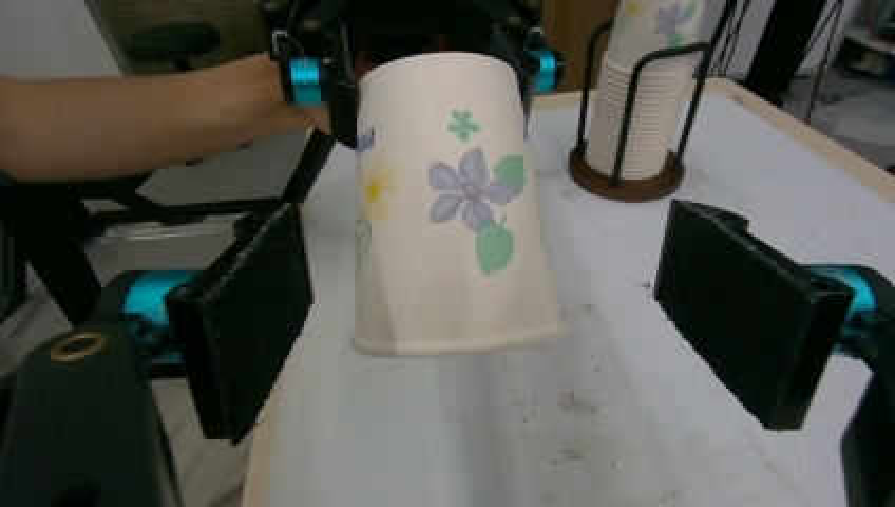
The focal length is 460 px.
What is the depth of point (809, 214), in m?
0.38
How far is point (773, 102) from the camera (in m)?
1.31
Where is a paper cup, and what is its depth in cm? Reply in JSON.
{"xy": [454, 273], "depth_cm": 11.6}
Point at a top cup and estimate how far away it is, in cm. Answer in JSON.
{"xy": [657, 24], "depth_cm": 33.3}
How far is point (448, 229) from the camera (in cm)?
11.8
